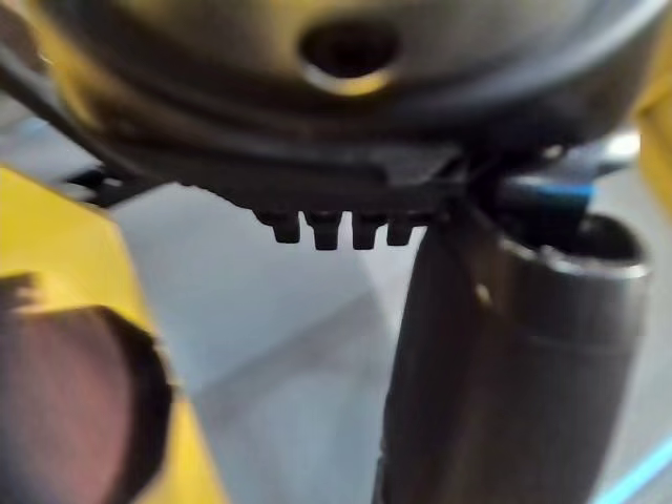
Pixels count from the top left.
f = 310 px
**Question:** what depth is the surface at x=289, y=172 at
[A] 0.054 metres
[B] 0.018 metres
[C] 0.031 metres
**Answer:** A

**Question:** does the camera sit more than 0.05 metres from the surface at x=470, y=421
[A] No
[B] Yes
**Answer:** B

**Question:** Length of the straight line joining the surface at x=448, y=413 and the surface at x=492, y=440?
**Answer:** 0.009 metres

**Question:** Please give distance of the surface at x=477, y=232 from the surface at x=470, y=421.
[A] 0.039 metres
[B] 0.168 metres
[C] 0.081 metres
**Answer:** A

**Question:** What's the range from the camera to the surface at x=448, y=413?
[A] 0.067 metres
[B] 0.125 metres
**Answer:** A

